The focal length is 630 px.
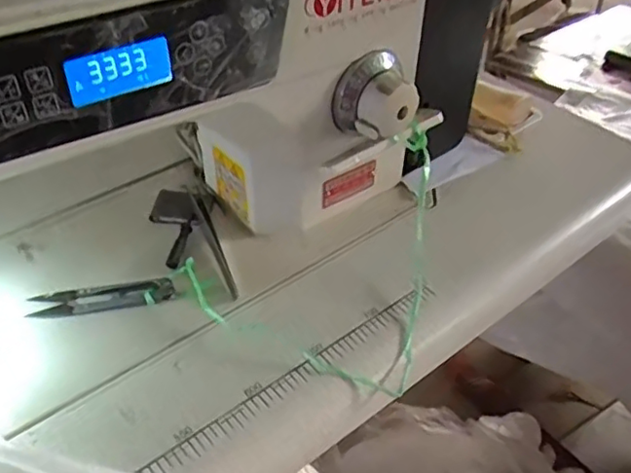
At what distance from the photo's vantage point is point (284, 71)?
1.307 ft

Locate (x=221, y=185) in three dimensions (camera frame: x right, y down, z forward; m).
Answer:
(-0.074, -0.040, 0.500)

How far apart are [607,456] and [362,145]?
2.671 ft

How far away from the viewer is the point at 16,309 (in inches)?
16.94

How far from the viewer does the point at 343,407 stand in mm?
400

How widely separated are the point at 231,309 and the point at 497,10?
47.05 inches

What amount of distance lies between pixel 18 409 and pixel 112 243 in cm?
13.9

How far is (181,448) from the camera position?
36.2 centimetres

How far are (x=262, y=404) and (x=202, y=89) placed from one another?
0.630 ft

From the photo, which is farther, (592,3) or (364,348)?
(592,3)

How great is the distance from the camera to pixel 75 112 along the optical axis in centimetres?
32.9

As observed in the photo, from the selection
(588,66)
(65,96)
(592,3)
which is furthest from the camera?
(592,3)

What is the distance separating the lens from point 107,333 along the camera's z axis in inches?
16.71

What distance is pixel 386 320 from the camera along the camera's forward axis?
1.421ft

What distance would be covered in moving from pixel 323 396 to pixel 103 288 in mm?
176

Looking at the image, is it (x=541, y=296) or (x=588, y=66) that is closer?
(x=541, y=296)

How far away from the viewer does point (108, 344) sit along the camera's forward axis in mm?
421

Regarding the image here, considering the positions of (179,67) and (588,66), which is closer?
(179,67)

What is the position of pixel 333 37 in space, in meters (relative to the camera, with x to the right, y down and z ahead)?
(0.012, -0.130, 0.411)

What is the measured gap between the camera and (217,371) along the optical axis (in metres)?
0.402

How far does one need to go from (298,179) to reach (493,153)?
0.190m

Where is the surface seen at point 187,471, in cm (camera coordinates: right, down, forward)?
(-7.2, 13.1, 35.3)

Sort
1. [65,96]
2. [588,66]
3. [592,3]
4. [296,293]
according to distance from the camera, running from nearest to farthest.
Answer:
[65,96]
[296,293]
[588,66]
[592,3]
